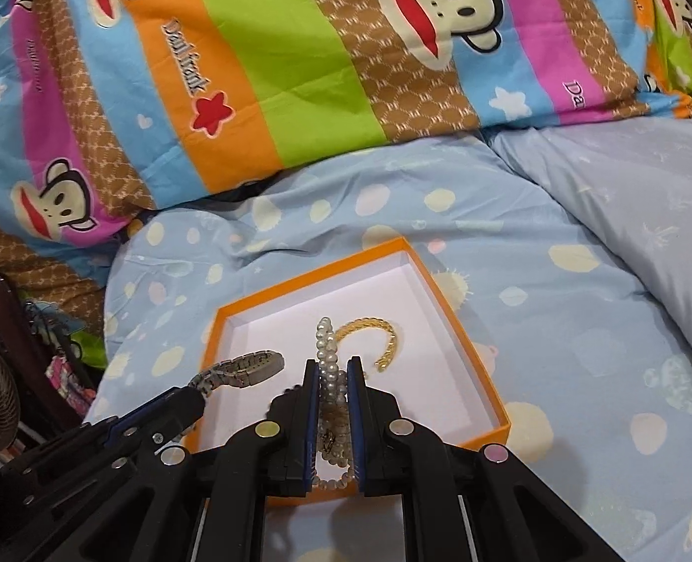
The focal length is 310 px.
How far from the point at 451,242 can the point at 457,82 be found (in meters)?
0.274

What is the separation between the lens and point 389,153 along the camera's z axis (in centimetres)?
37.2

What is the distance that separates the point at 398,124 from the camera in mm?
390

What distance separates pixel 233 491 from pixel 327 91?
1.471 feet

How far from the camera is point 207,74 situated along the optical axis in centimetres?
34.8

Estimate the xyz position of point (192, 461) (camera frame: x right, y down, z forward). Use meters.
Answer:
(-0.039, 0.046, 0.062)

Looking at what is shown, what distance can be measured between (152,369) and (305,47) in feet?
1.535

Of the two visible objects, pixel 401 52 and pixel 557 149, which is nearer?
pixel 557 149

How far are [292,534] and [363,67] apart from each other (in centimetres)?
49.0

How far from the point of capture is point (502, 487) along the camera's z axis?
5.3cm

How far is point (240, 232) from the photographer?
0.443m

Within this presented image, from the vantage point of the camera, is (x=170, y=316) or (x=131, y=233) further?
(x=131, y=233)

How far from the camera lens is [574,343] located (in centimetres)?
16.3

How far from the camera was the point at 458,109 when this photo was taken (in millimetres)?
379

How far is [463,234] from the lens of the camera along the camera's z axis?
28.6 cm

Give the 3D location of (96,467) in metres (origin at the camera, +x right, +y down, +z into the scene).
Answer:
(-0.085, 0.063, 0.064)

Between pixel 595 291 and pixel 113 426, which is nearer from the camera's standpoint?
pixel 113 426
